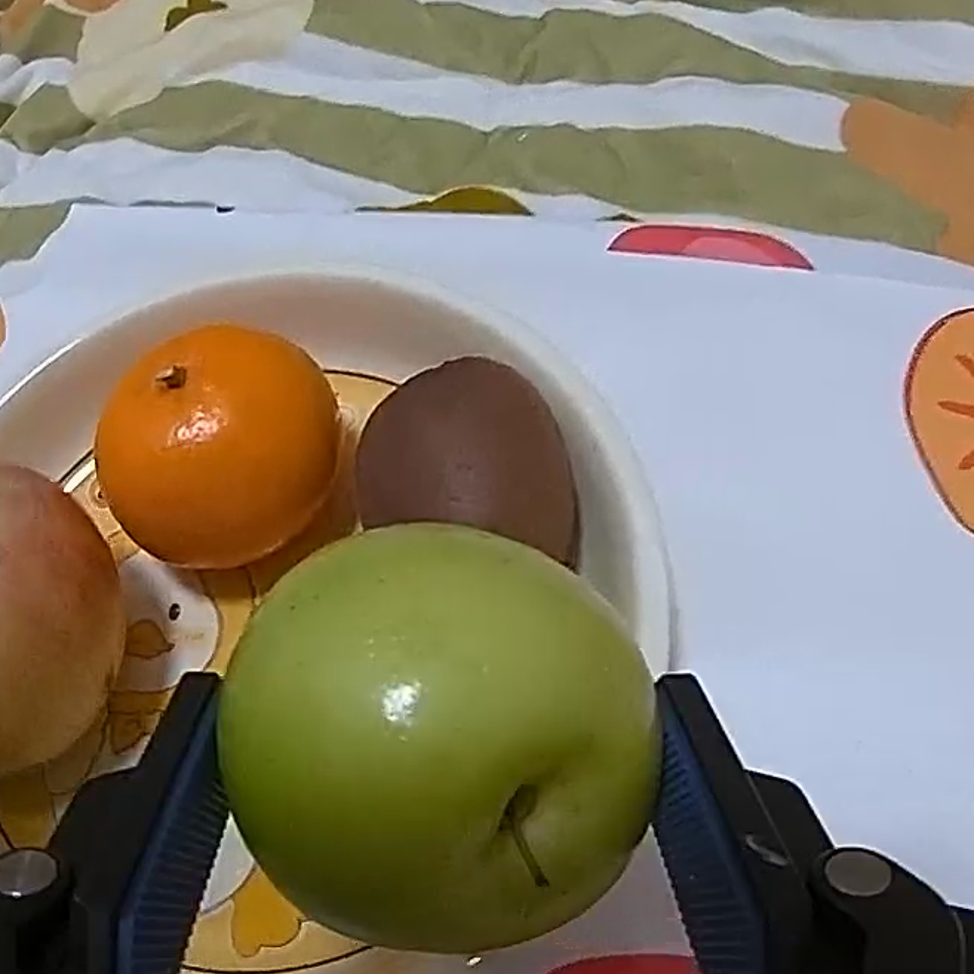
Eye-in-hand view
If you ran np.fliplr on the photo, which side would the small orange fruit at pixel (218, 436) appear on, left or right? Format: JSON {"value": "right"}
Which direction, as seen by the camera, would carry the green apple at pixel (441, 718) toward the small orange fruit at pixel (218, 436) rather than away from it: left or right? Format: JSON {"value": "left"}
Would the green apple need a longer hook than the small orange fruit at pixel (218, 436) to pull it in to the camera? Format: JSON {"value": "no"}
If the green apple and the small orange fruit at pixel (218, 436) were lined up directly in front of the lens without changing how far each is from it, which would be at least partly hidden, the small orange fruit at pixel (218, 436) or the green apple? Format: JSON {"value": "the small orange fruit"}
If you pan a magnifier downward starting at the photo's top edge, which of the green apple or the small orange fruit at pixel (218, 436) does it pass over first? Format: JSON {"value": "the small orange fruit"}
